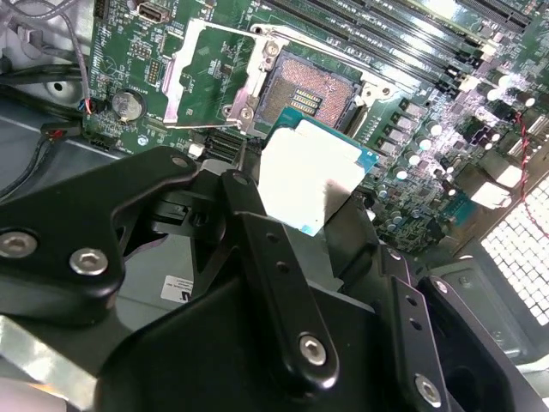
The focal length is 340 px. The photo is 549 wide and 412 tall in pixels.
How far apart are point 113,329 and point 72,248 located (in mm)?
17

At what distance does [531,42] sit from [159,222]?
9.82 inches

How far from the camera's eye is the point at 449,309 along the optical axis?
0.11 meters

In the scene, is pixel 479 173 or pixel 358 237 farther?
pixel 479 173

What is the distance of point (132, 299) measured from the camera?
17.3 cm

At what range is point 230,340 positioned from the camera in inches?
2.60

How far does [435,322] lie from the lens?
110mm

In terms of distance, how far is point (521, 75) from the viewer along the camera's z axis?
0.22 meters

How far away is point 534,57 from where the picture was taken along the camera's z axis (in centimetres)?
21.7

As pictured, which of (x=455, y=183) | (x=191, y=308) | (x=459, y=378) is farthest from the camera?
(x=455, y=183)

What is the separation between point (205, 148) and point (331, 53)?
0.357 ft

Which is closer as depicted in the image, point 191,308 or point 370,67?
point 191,308

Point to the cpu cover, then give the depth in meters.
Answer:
[210, 72], 0.226 meters

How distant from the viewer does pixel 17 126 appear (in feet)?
0.78

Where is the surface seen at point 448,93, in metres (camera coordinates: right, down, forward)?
(0.114, -0.071, 0.220)

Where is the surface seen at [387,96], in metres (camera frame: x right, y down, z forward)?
(0.078, -0.073, 0.232)

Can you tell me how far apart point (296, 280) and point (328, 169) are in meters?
0.08

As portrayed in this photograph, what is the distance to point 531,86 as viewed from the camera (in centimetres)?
22.8
